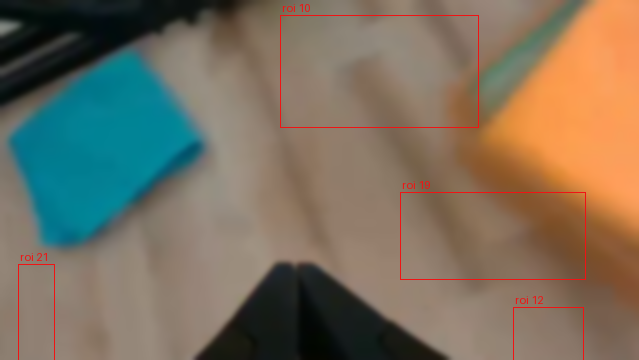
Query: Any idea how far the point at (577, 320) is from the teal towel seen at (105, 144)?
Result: 36.5 cm
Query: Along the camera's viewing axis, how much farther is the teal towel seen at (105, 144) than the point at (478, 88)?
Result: 8.7 cm
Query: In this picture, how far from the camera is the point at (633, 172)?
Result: 26.1 cm
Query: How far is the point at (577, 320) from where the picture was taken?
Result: 30.0 cm
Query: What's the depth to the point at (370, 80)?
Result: 39.1 cm
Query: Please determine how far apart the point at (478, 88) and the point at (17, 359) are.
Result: 39.4 cm
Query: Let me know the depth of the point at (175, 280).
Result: 35.4 cm
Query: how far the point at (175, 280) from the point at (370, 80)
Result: 21.8 cm
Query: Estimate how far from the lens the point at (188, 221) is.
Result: 37.2 cm
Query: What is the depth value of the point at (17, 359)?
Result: 35.2 cm
